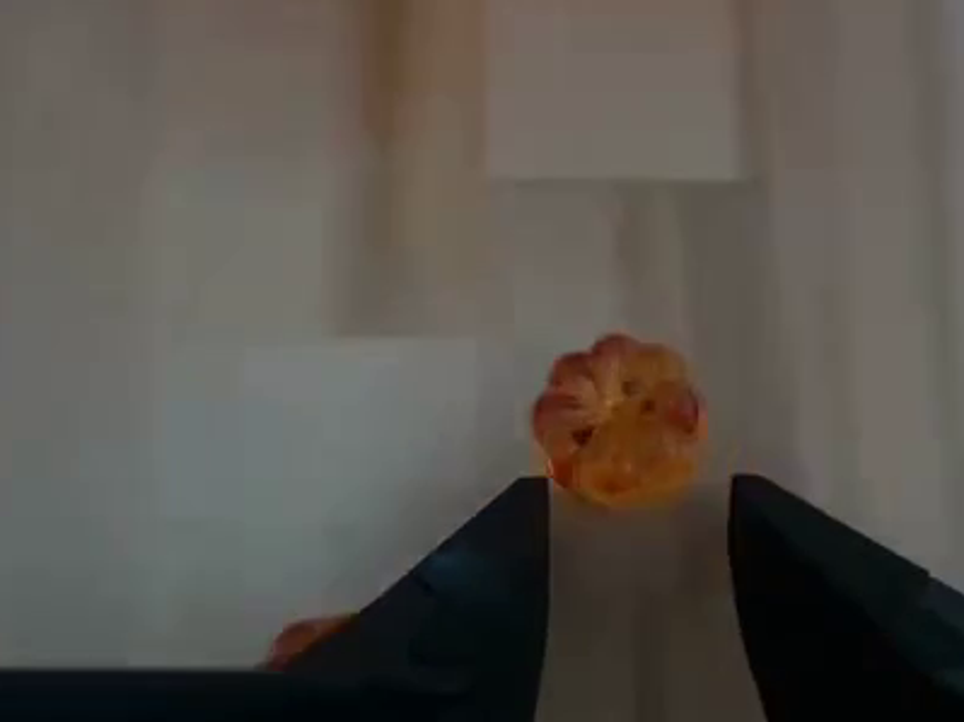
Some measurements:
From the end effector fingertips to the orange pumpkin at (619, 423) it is 1.3 cm.
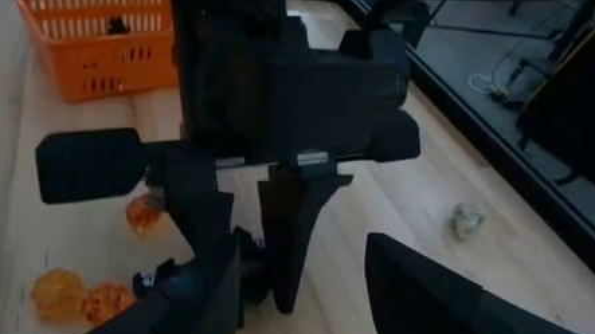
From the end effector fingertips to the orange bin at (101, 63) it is 26.6 cm.
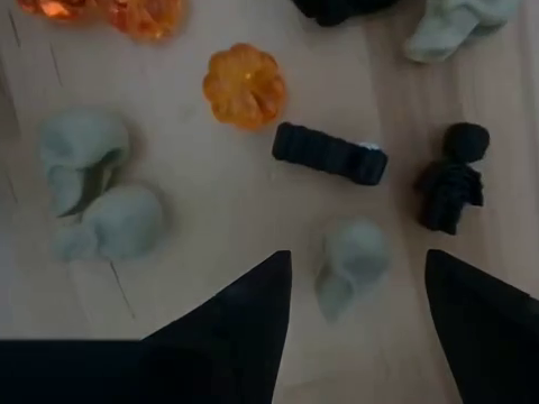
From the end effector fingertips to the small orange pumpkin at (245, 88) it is 6.1 cm.
